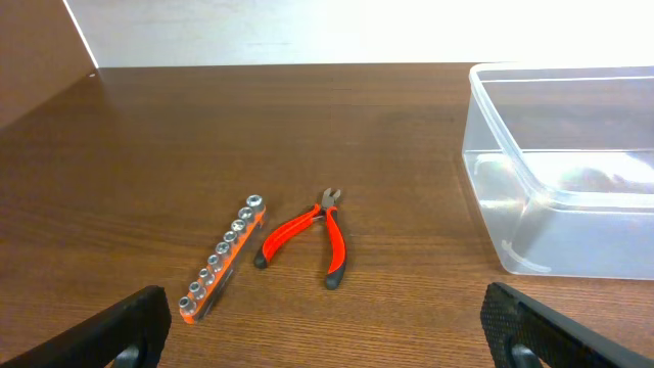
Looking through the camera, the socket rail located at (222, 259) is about 271 millimeters away.
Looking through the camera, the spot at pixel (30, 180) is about 393 millimeters away.
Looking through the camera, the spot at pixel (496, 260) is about 272 millimeters away.
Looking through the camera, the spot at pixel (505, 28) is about 532 millimeters away.
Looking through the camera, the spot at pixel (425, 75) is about 538 millimeters away.
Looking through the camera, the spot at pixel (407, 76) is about 539 millimeters away.
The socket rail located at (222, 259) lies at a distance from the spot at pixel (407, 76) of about 418 millimeters.
